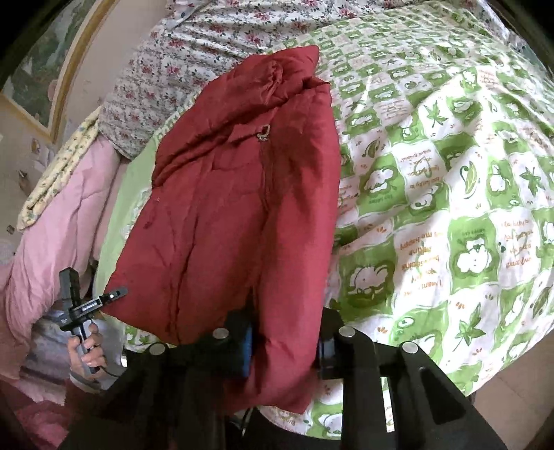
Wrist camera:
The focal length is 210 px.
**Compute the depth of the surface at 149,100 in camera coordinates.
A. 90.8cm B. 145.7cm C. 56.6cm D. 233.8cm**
C

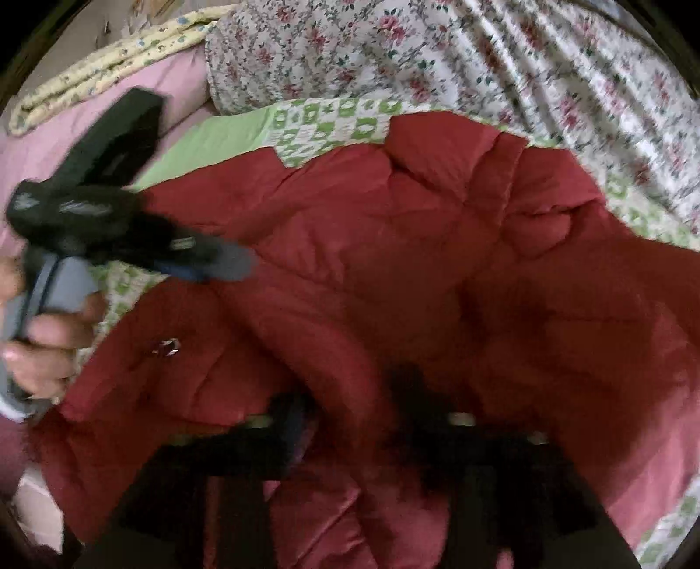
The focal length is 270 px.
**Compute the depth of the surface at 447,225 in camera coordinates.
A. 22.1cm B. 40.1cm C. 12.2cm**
A

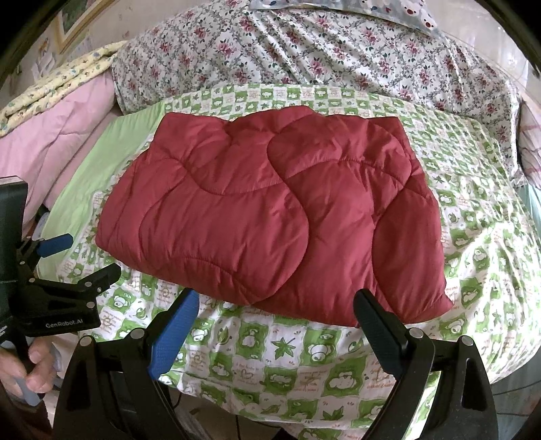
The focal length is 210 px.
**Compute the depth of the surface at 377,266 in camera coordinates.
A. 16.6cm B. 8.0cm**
A

